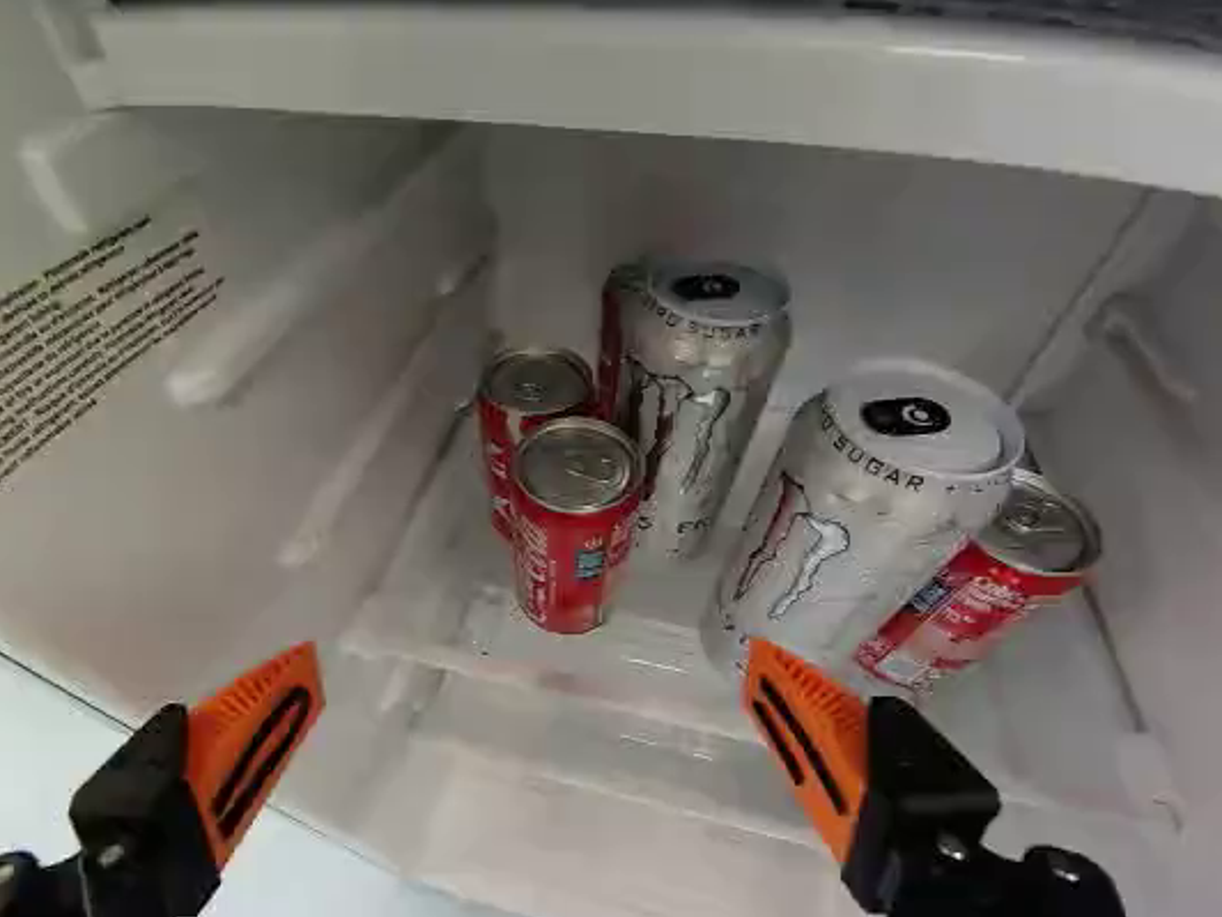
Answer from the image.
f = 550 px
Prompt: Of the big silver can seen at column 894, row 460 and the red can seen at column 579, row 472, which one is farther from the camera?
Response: red can

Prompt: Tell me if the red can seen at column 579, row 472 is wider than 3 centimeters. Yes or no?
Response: Yes

